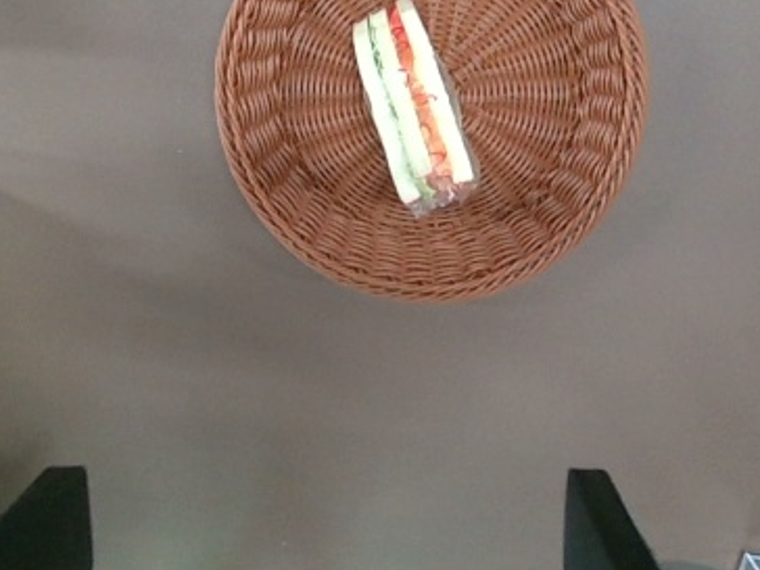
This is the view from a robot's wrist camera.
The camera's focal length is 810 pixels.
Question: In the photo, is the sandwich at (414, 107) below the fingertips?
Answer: no

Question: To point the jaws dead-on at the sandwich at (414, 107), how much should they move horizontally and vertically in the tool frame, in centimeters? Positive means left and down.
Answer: (-2.7, -6.5)

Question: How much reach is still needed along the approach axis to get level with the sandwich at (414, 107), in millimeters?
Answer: 364

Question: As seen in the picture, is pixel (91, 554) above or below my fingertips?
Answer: below

